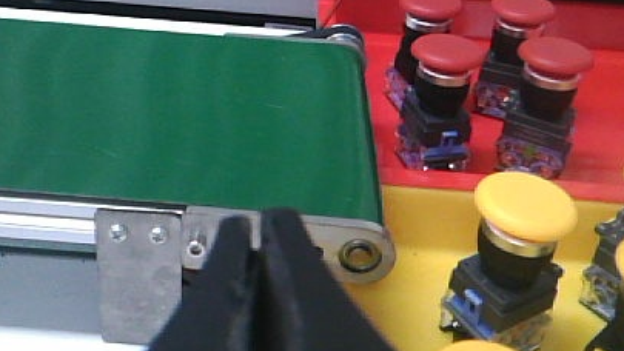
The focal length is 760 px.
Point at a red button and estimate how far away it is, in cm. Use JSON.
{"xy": [444, 53], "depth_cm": 39.7}
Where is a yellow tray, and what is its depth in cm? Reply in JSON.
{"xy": [430, 222], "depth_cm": 37.5}
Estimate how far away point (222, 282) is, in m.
0.090
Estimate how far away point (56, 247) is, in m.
0.304
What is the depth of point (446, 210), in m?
0.374
